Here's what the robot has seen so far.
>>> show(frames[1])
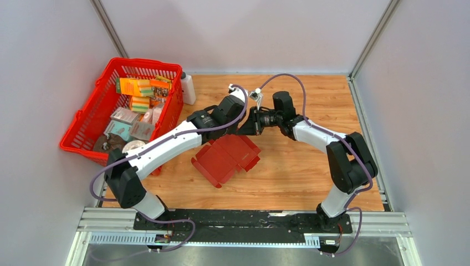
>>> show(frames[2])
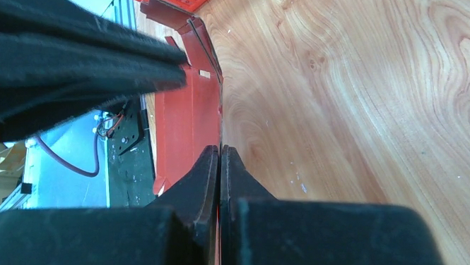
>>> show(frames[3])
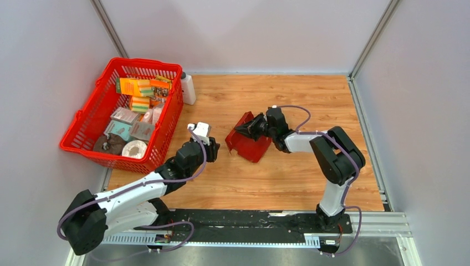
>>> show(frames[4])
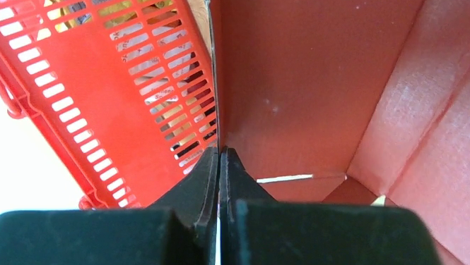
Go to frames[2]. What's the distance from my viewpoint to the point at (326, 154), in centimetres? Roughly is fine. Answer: 28 centimeters
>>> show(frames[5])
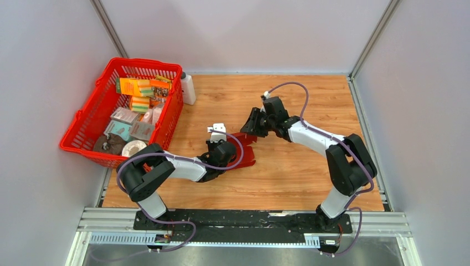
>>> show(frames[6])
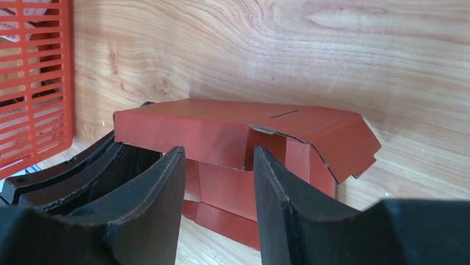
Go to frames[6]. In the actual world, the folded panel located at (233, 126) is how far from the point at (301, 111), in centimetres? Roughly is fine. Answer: 6 centimeters
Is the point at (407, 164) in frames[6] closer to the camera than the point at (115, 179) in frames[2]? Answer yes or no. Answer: yes
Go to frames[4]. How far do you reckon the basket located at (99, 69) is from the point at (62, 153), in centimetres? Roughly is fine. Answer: 11 centimeters
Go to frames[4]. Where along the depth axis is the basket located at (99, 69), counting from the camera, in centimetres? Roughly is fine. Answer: 36 centimeters
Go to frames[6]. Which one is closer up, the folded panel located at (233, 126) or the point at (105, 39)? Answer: the folded panel located at (233, 126)
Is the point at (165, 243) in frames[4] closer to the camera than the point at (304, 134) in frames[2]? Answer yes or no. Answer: yes
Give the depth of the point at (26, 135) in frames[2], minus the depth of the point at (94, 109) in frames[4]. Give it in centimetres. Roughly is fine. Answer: -25 centimeters
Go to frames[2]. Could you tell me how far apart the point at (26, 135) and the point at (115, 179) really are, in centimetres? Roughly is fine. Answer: 40 centimeters
